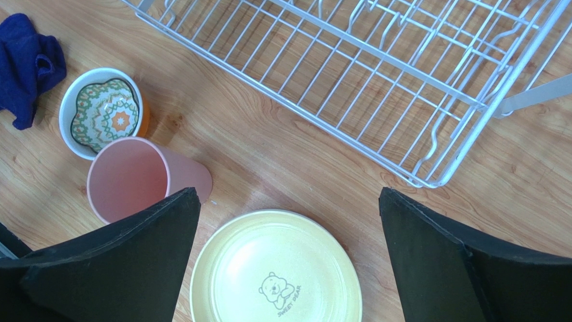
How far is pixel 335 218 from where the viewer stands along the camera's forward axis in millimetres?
381

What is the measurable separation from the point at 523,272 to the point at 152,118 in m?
0.452

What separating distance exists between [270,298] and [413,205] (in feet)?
1.002

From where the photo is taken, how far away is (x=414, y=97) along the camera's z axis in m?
0.366

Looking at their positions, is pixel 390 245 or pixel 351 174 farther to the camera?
pixel 351 174

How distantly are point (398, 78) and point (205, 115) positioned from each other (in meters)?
0.253

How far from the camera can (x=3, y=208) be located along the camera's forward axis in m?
0.467

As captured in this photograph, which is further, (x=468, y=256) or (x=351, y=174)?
(x=351, y=174)

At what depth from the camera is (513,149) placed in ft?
1.154

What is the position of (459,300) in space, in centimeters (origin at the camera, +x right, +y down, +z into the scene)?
(4.3, 3.5, 7.7)

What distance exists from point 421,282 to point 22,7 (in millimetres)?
670

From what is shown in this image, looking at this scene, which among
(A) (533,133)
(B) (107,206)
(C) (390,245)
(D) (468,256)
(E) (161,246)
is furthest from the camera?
(A) (533,133)

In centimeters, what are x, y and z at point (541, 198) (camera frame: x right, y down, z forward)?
(28.7, 4.2, 34.2)

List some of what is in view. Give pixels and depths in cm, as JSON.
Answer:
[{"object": "patterned white bowl", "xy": [104, 117], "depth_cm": 42.8}]

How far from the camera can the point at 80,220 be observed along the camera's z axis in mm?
442

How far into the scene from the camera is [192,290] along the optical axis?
36.8 centimetres

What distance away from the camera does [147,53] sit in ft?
1.466

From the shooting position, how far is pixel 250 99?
1.355ft
